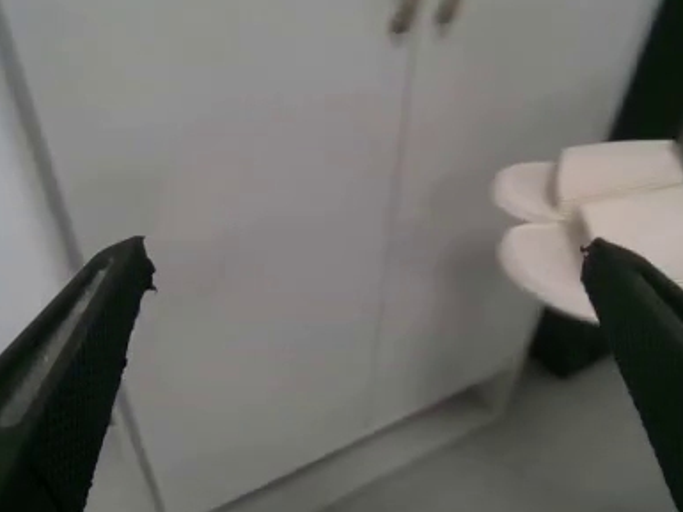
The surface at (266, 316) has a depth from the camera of 0.409 m.
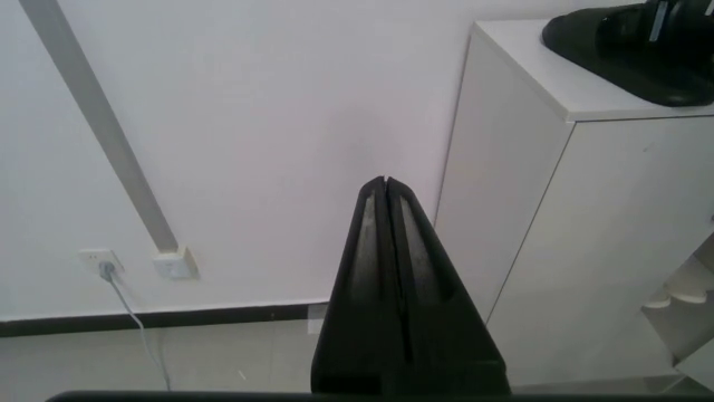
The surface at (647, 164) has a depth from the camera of 0.317 m.
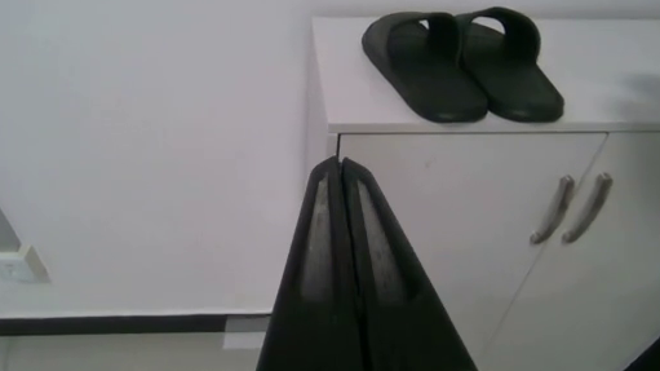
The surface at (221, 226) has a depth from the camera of 0.706 m.
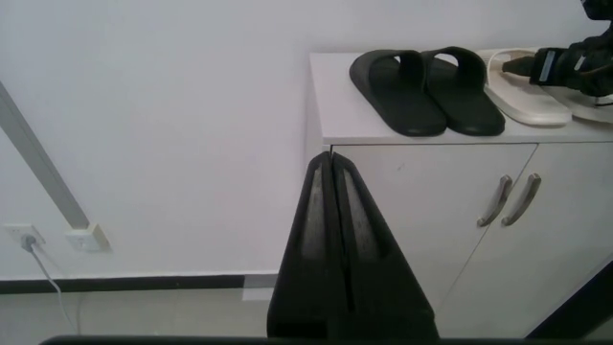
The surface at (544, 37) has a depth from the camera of 0.522 m.
